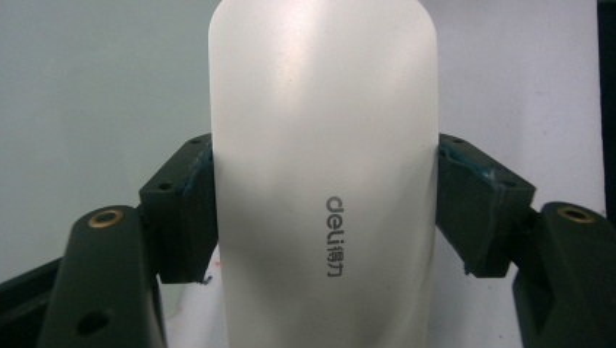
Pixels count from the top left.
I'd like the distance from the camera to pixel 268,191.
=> From the look of it, pixel 268,191 is 9.4 cm from the camera.
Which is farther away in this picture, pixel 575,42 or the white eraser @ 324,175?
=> In terms of distance to the camera, between pixel 575,42 and the white eraser @ 324,175 the larger belongs to pixel 575,42.
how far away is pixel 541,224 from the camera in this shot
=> The estimated depth of pixel 541,224 from the camera is 6.9 cm.
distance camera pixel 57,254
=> Pixel 57,254 is at a depth of 22.2 cm.
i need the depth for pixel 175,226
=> Looking through the camera, pixel 175,226 is about 7.6 cm away.
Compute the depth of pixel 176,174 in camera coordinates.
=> The distance between the lens and pixel 176,174 is 8.1 cm.
